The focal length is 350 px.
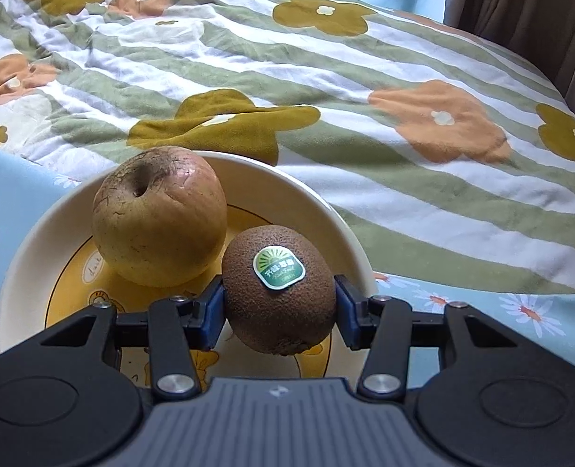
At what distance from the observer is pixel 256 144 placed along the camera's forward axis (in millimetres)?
504

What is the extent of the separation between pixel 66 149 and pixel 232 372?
0.529 meters

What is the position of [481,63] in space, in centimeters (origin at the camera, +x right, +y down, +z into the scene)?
(52.7, -44.0, 75.3)

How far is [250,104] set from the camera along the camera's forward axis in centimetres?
58.8

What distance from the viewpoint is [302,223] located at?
0.647ft

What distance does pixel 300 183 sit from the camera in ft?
0.655

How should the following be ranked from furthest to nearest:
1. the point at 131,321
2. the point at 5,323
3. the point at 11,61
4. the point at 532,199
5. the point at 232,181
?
1. the point at 11,61
2. the point at 532,199
3. the point at 232,181
4. the point at 5,323
5. the point at 131,321

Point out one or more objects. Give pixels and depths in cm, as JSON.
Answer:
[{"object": "apple", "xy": [159, 216], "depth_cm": 14.6}, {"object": "kiwi", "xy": [279, 303], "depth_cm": 11.9}, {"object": "bowl", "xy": [19, 277], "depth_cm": 15.6}]

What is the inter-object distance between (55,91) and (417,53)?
85.9 centimetres

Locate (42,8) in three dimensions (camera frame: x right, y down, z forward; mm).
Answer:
(-748, -664, 701)

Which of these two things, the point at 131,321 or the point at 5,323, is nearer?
the point at 131,321

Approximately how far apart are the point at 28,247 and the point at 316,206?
0.170m

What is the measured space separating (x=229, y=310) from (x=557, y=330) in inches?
9.28

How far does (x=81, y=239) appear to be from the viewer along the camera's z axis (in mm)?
194

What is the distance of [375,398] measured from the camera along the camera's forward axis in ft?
0.193

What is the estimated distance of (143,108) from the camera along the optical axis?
0.579 m

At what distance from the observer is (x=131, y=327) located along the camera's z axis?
0.089 m

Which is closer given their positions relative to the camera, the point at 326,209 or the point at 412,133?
the point at 326,209
